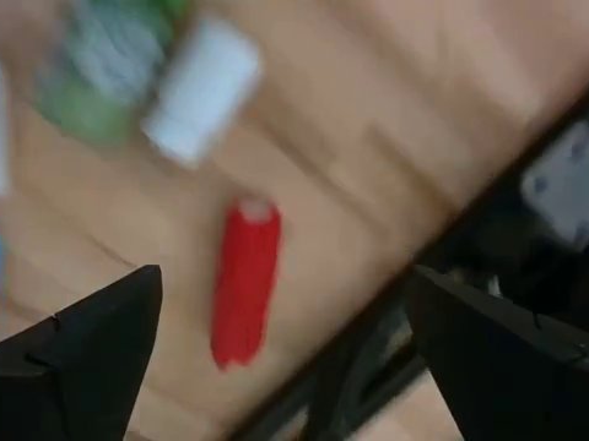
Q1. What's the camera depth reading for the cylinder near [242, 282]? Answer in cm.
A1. 26.9 cm.

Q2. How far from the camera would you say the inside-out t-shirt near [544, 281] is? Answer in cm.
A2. Not in frame.

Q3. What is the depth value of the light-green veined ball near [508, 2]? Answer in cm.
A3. Can't see any light-green veined ball.

